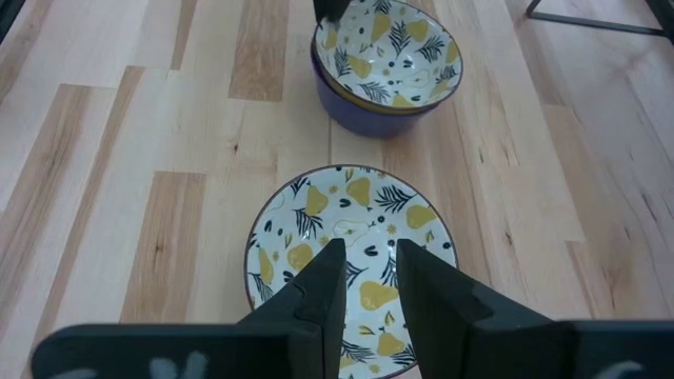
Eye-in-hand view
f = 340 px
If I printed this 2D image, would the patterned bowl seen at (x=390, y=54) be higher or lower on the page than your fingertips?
Higher.

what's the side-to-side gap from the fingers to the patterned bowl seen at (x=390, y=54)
3.6 centimetres right.

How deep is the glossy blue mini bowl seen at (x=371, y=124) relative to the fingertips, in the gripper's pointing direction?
~18.3 centimetres.

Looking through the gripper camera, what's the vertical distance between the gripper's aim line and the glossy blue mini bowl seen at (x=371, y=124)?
0.8 centimetres up.

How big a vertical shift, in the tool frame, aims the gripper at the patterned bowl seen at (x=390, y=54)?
6.3 centimetres up.

